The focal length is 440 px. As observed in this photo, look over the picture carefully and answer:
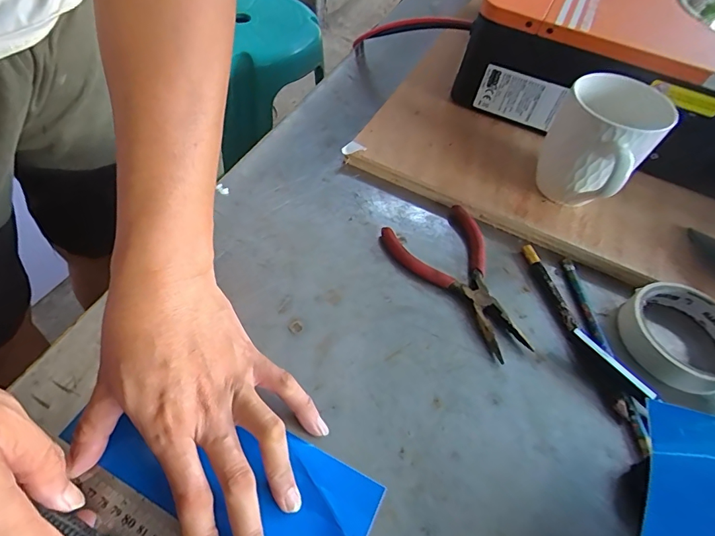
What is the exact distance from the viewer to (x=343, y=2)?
2.257m

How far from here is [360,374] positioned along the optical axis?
335 millimetres

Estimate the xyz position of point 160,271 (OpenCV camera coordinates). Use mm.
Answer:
(-116, 2, 251)

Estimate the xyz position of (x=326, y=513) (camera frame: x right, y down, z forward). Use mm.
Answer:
(-20, 150, 280)

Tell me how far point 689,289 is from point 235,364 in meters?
0.375

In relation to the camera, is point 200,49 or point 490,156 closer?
point 200,49

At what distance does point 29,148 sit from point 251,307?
1.152 ft

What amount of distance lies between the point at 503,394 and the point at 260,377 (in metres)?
0.179

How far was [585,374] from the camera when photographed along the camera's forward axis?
363mm

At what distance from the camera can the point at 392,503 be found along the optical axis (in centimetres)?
29.2

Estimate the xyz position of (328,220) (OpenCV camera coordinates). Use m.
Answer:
(-0.028, -0.046, 0.419)

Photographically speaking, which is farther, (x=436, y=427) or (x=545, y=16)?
(x=545, y=16)

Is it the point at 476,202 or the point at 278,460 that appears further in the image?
the point at 476,202

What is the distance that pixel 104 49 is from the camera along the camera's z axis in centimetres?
24.4

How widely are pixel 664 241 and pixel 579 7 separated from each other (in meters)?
0.245

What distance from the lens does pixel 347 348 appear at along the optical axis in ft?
1.133

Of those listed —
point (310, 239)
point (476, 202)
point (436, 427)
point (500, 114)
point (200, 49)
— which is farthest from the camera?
point (500, 114)

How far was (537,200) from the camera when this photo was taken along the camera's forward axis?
45.0 cm

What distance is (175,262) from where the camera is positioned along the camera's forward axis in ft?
0.848

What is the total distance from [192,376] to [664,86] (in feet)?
1.514

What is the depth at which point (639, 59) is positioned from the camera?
42.4 cm

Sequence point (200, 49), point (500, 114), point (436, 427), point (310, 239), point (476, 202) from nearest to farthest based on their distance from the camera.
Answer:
1. point (200, 49)
2. point (436, 427)
3. point (310, 239)
4. point (476, 202)
5. point (500, 114)

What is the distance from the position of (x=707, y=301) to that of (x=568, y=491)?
209 mm
